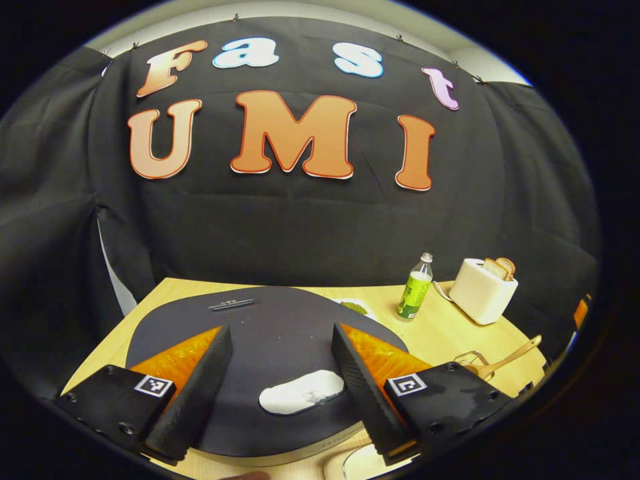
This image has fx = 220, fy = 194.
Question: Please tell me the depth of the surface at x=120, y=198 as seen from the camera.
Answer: 549 mm.

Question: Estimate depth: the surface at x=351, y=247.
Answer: 690 mm.

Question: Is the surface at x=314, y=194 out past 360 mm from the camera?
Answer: Yes.

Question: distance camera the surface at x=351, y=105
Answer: 525 mm.

